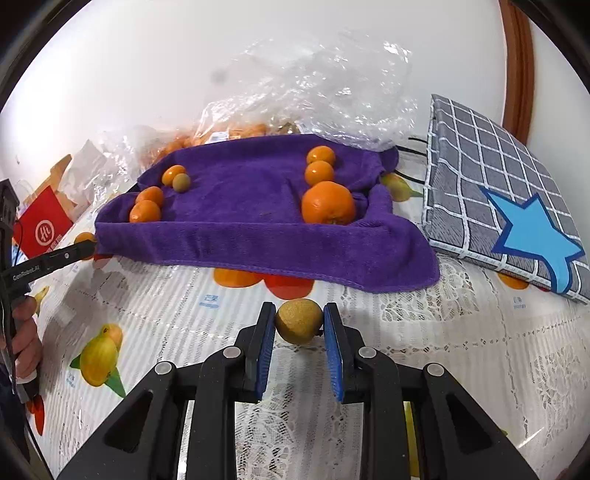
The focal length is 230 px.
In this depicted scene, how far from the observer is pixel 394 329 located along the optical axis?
0.128 metres

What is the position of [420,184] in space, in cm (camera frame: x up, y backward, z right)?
(8.3, -24.7, 15.2)

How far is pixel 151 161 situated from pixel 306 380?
47.4cm

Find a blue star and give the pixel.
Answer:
(509, 207)

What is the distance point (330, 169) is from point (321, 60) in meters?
0.213

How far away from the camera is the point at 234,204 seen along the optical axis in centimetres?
23.7

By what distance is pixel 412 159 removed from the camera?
0.939 ft

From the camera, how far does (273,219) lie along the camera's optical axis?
209mm

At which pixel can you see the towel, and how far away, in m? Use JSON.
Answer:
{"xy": [258, 244], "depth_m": 0.158}

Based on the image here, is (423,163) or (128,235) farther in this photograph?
(423,163)

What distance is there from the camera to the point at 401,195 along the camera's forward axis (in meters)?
0.233

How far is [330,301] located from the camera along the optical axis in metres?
0.150

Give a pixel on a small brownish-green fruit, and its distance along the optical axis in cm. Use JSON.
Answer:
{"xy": [298, 321], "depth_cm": 10.7}

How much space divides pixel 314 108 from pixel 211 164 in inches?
7.33

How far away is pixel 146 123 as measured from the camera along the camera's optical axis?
0.459 m

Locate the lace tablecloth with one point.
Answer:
[461,351]

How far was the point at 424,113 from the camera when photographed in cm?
37.0

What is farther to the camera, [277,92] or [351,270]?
[277,92]

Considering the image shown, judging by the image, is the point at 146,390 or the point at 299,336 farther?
the point at 299,336

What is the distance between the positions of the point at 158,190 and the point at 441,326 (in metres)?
0.330

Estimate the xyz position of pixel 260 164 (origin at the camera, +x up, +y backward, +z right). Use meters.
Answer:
(0.122, -0.301, -0.055)
